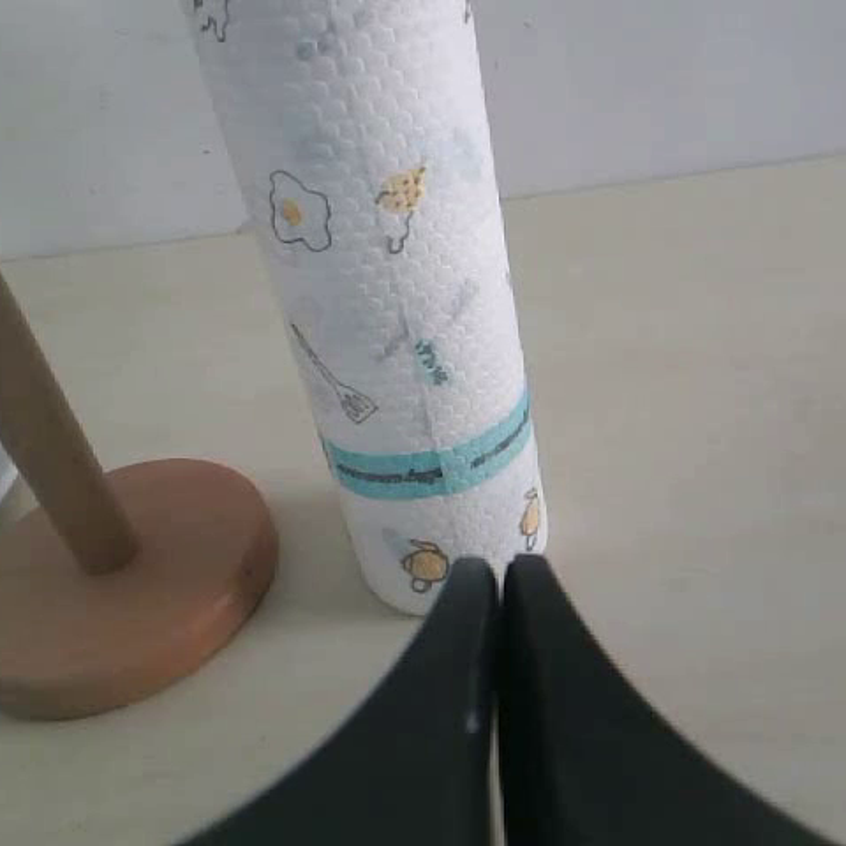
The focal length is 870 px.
Which way is the paper towel roll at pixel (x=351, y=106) from the gripper, left or right?
A) right
B) left
B
wrist camera: gripper needs up or down to point at the paper towel roll?
A) up
B) down
A
Forward gap along the gripper's axis between gripper tips and the paper towel roll?
A) 0.146 m
B) 0.067 m
C) 0.099 m
D) 0.045 m
A
